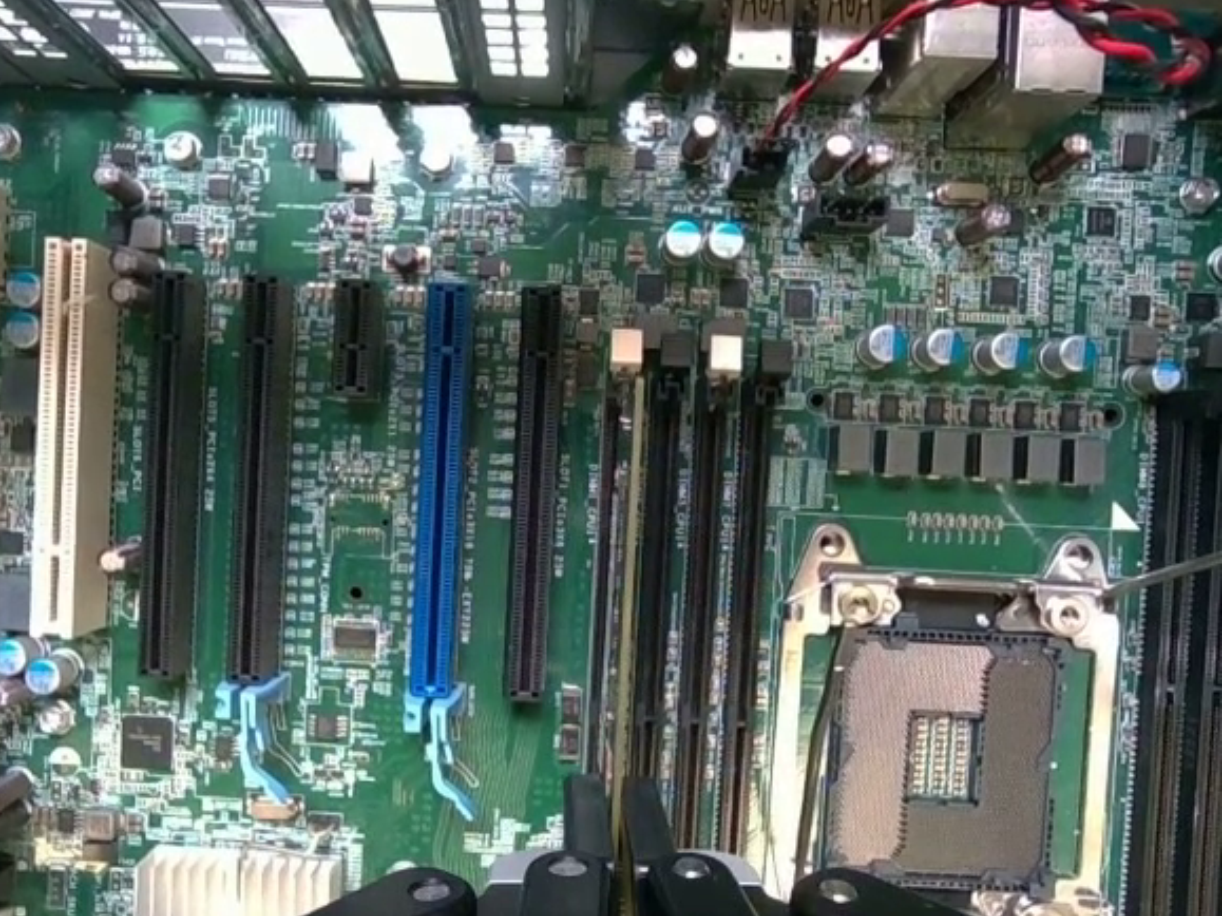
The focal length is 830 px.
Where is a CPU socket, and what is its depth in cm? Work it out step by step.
Pixel: (948, 752)
Opposite edges: (829, 747), (1049, 767)
Size in the image = sqrt((1049 - 829)^2 + (767 - 747)^2) = 221 px
Real size: about 5.1 cm
Depth = focal length * real size / size in the image = 830 * 5.1 / 221 = 19.2 cm
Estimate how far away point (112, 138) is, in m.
0.190
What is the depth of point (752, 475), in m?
0.188
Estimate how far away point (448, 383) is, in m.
0.183
